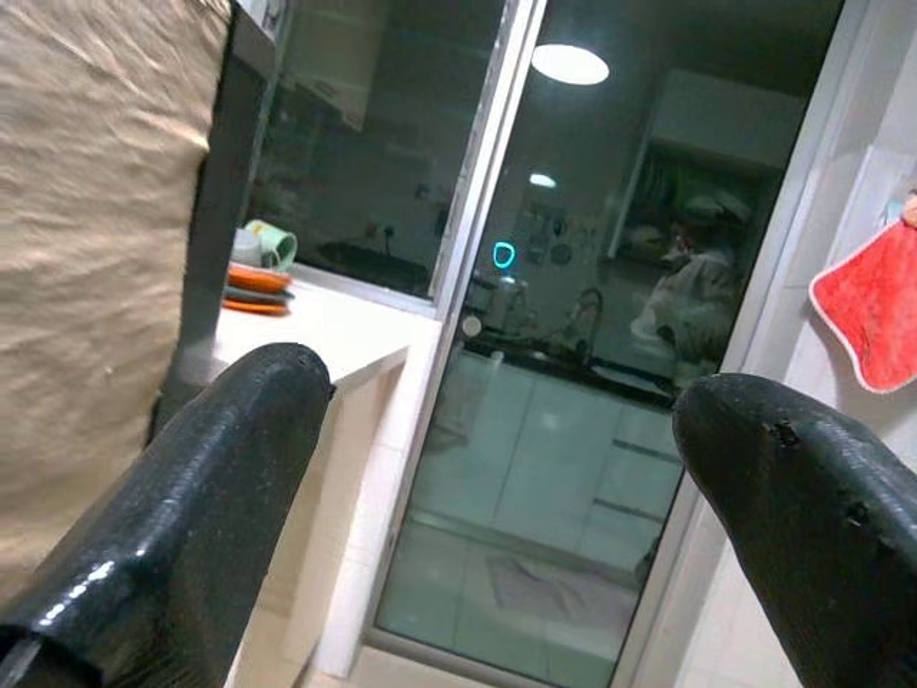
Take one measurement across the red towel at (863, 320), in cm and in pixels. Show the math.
Real size ~ 23.2 cm
Opposite edges: (863, 247), (863, 384)
Size in pixels = 384 - 247 = 137 px
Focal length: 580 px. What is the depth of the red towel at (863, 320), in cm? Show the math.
Distance = focal length * real size / size in pixels = 580 * 23.2 / 137 = 98.2 cm
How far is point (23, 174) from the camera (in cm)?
27.3
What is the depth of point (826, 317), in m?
0.98
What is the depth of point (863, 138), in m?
1.00
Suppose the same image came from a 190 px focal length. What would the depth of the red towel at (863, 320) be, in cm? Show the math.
Distance = focal length * real size / size in pixels = 190 * 23.2 / 137 = 32.2 cm
